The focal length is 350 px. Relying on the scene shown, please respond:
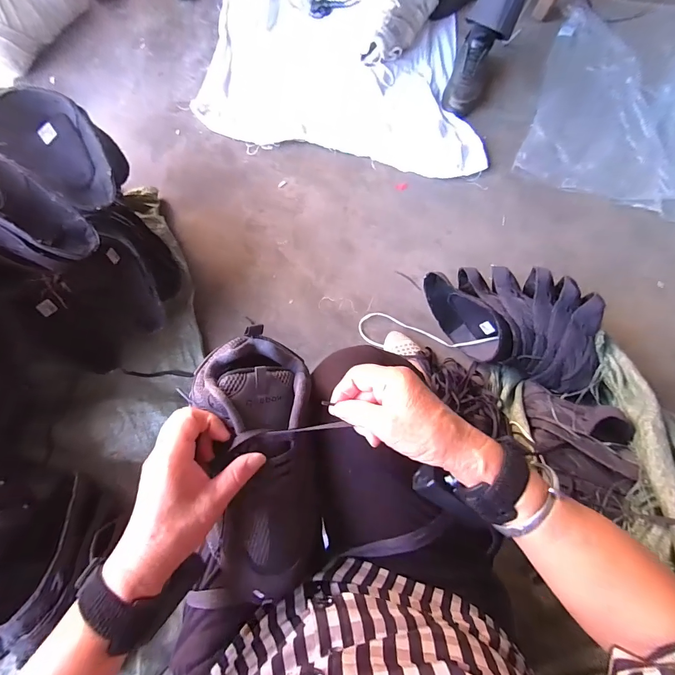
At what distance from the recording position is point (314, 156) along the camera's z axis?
3.245 ft

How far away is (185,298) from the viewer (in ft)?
2.716

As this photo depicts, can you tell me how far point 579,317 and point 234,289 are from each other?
2.458 ft

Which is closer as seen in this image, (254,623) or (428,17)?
(254,623)

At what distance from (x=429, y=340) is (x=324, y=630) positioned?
2.178 feet

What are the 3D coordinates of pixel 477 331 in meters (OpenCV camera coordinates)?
(0.332, -0.014, 0.834)

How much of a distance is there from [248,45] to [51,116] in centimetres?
75.8

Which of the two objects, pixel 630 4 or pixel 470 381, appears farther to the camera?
pixel 630 4

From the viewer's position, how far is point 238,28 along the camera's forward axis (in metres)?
1.123

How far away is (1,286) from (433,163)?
1.015 m

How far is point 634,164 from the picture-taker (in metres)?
0.979

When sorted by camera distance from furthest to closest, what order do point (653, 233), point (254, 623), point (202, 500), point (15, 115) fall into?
point (653, 233) > point (15, 115) > point (254, 623) > point (202, 500)

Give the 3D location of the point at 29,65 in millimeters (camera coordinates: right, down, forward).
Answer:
(-894, -790, 1024)

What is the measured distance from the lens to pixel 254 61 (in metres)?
1.078

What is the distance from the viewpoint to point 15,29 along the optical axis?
97.1 centimetres

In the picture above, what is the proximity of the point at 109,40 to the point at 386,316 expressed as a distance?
1.231 metres

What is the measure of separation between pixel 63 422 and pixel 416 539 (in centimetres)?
75.6

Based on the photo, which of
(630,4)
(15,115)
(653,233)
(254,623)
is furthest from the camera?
(630,4)

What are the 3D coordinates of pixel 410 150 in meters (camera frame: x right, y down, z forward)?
(0.205, -0.527, 0.998)

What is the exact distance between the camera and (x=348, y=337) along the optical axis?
833mm

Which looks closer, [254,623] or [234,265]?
[254,623]

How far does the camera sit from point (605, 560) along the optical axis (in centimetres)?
24.8

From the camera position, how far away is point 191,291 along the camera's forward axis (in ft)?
2.754
